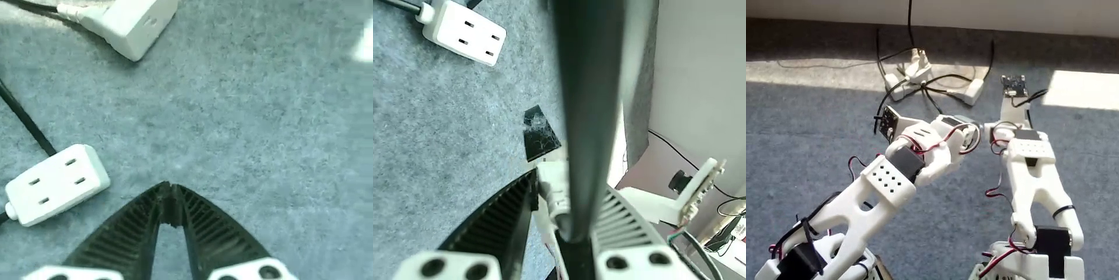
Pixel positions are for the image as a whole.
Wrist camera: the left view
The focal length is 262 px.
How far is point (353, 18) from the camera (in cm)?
18.1
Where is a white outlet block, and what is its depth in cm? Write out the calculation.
Position in the image: (55, 183)
Opposite edges: (40, 162), (66, 210)
Apparent span = √((66 − 40)² + (210 − 162)²) = 55 px
True span ≈ 3.0 cm
Distance from the camera = focal length × true span / apparent span = 262 × 3.0 / 55 = 14.3 cm
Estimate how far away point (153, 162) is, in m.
0.17
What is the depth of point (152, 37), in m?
0.17
